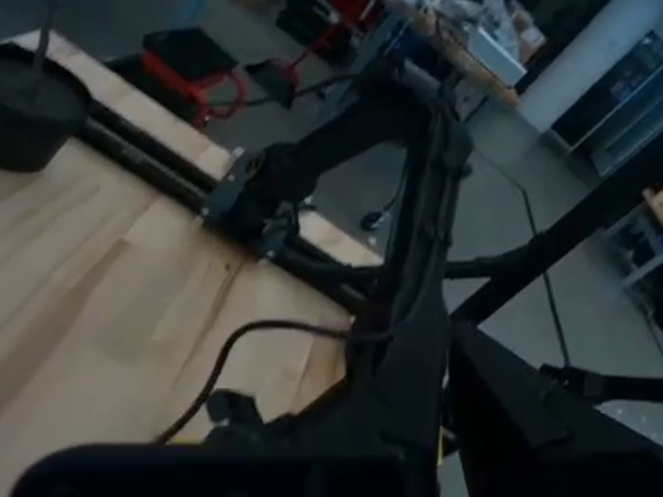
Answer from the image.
Input: What depth does the camera see the point at x=430, y=0 at in cm?
Output: 229 cm from the camera.
Input: How far from the camera would you say the point at x=594, y=56 is in cm?
Output: It's 508 cm away.
Input: distance from camera to the point at x=374, y=169 in cm?
Output: Estimated at 328 cm.
Input: What is the direct line distance between the point at x=641, y=60 and the point at x=374, y=169 in cm?
Output: About 376 cm, straight-line.
Input: Which one's further back, the point at x=502, y=374 or the point at x=100, y=97?
Output: I think the point at x=100, y=97.
Input: What distance separates the point at x=100, y=97 from the point at x=430, y=0 in cm?
Output: Best guess: 190 cm.
